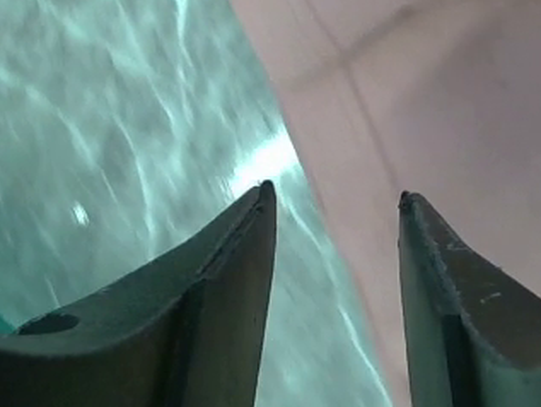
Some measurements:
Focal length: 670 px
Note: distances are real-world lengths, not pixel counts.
| spatial distance the spot at pixel (x=366, y=226) to the spot at pixel (x=40, y=252) | 13.6cm. |
| spatial distance the spot at pixel (x=536, y=17) to the spot at pixel (x=446, y=81) | 3.5cm. |
| spatial distance the spot at pixel (x=239, y=7) to the spot at pixel (x=195, y=48) | 2.3cm. |
| closer: the spot at pixel (x=366, y=226) or the spot at pixel (x=40, y=252) | The spot at pixel (x=366, y=226). |
